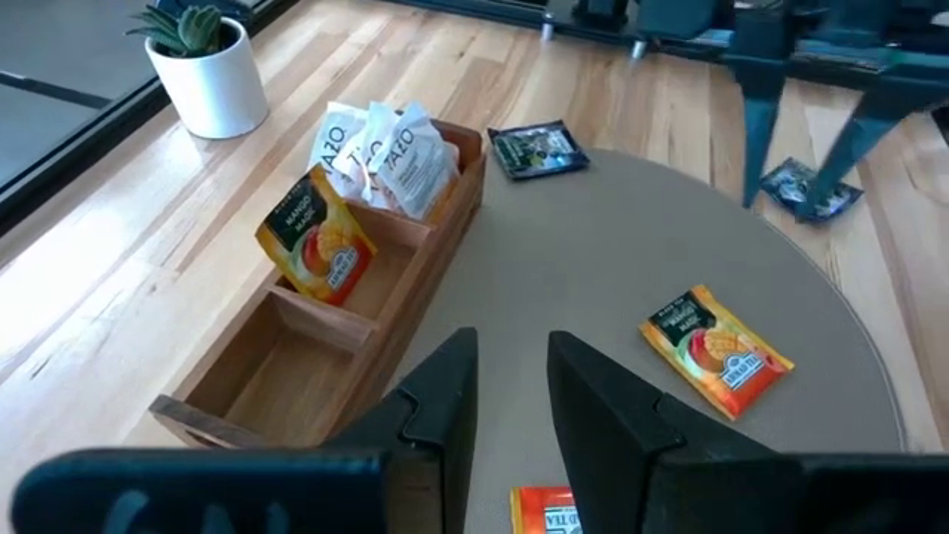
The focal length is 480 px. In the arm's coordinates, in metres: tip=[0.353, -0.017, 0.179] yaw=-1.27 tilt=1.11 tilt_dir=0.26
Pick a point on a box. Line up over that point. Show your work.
Box: at (334, 334)
Going straight down, the gripper lands: below the picture
Offset right in the picture ≈ -0.083 m
Offset up in the picture ≈ 0.101 m
Picture right, in the arm's axes = (cos(yaw), sin(yaw)) = (cos(-1.27), sin(-1.27)) = (0.296, -0.955)
Picture up, in the arm's axes = (-sin(yaw), cos(yaw)) = (0.955, 0.296)
Move = offset right * picture right + offset up * picture up = -0.083 * (0.296, -0.955) + 0.101 * (0.955, 0.296) = (0.072, 0.109) m
Goal = tip + move = (0.353, -0.017) + (0.072, 0.109) = (0.425, 0.092) m
Length of the move = sqrt(0.072^2 + 0.109^2) = 0.131 m
Lined up before the move (within 0.02 m)? 0.131 >= 0.02, so no
